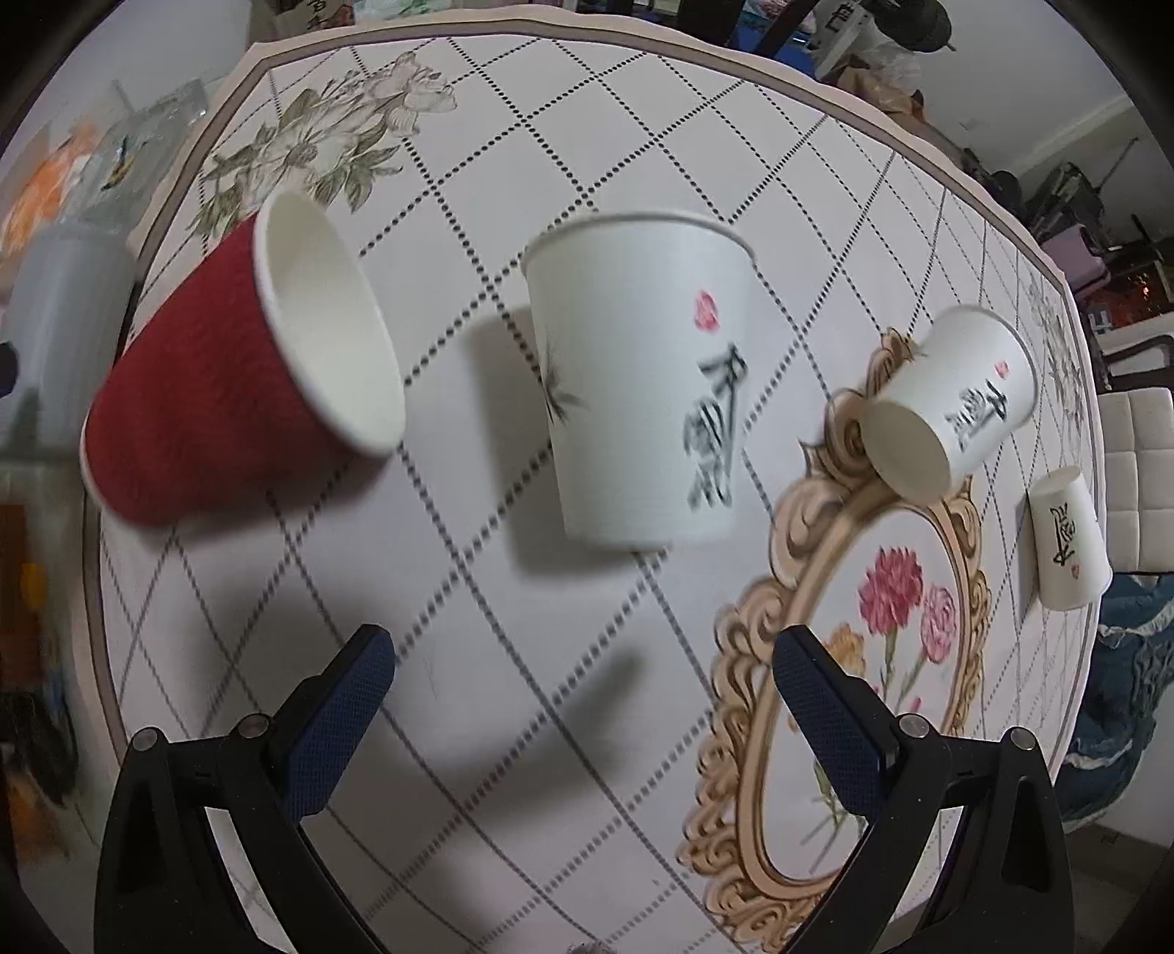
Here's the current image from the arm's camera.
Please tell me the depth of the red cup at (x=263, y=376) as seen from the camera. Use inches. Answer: about 3.0 inches
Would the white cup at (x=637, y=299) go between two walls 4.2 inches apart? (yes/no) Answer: yes
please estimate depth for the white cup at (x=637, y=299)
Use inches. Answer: about 4.1 inches
